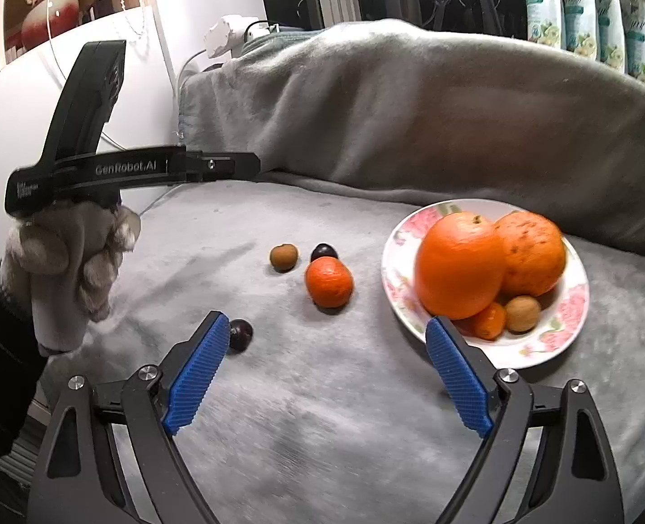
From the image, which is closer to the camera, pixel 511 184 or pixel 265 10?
pixel 511 184

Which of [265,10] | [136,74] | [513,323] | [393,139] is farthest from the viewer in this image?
[265,10]

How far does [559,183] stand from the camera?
0.20m

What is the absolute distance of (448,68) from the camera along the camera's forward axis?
18.9 centimetres

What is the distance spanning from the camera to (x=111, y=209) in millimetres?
141

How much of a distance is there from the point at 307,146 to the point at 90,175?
28.6cm

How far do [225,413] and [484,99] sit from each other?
336 millimetres

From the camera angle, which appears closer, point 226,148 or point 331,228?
point 331,228

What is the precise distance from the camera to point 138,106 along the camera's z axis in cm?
35.7

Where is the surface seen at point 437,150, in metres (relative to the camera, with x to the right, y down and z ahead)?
(0.119, -0.114, 0.254)

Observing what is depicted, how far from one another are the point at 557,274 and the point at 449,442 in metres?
0.14

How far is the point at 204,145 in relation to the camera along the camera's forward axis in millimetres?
415

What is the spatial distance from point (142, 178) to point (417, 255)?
0.563 ft

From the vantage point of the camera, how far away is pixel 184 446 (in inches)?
5.70

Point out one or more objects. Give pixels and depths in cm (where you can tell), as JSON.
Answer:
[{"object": "floral plate", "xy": [568, 331]}, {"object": "tangerine", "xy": [329, 282], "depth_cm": 20.5}, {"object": "brown fruit", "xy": [522, 313], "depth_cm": 15.4}]

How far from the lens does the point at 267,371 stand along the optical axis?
0.622ft

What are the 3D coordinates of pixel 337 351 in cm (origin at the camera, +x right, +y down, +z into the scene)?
(1.1, 6.5, 19.3)

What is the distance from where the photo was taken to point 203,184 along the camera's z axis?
0.45 m
